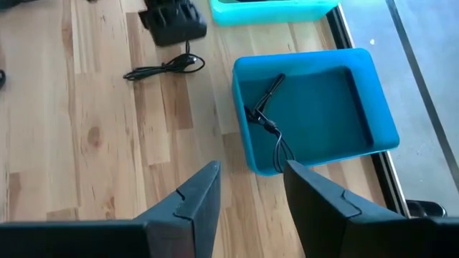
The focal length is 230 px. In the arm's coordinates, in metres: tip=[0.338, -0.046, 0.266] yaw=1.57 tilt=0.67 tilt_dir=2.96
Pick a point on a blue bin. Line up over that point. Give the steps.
Blue bin: at (327, 110)
Going straight down, the gripper lands at: (215, 190)
Error right in the picture ~ 0.210 m
Error up in the picture ~ 0.154 m
Picture right, in the arm's axes = (cos(yaw), sin(yaw)) = (cos(1.57), sin(1.57)) = (0.001, 1.000)
Picture up, in the arm's axes = (-sin(yaw), cos(yaw)) = (-1.000, 0.001)
Move = error right * picture right + error up * picture up = 0.210 * (0.001, 1.000) + 0.154 * (-1.000, 0.001) = (-0.154, 0.210) m
New position = tip + move = (0.338, -0.046) + (-0.154, 0.210) = (0.184, 0.164) m
Distance to move = sqrt((-0.154)**2 + 0.210**2) = 0.260 m
Lined up before the move (within 0.02 m)? 0.260 >= 0.02, so no
